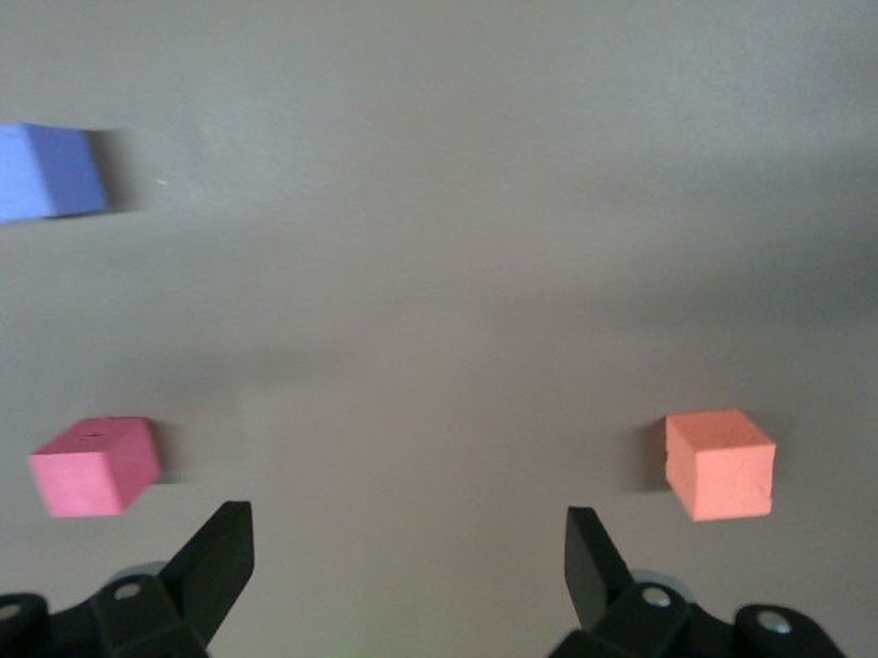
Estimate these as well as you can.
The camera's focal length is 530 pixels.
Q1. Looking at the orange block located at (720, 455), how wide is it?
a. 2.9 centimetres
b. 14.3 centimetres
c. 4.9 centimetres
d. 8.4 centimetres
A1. d

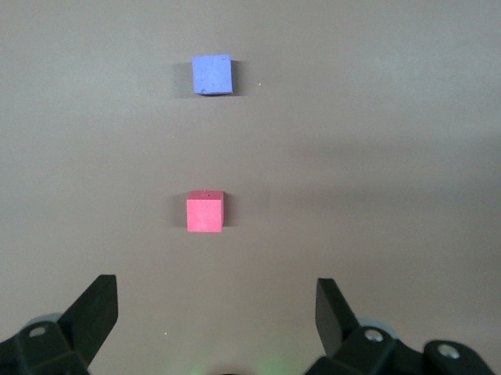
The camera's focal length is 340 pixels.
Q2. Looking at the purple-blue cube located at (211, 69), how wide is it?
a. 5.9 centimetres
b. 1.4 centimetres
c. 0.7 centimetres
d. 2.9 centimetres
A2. a

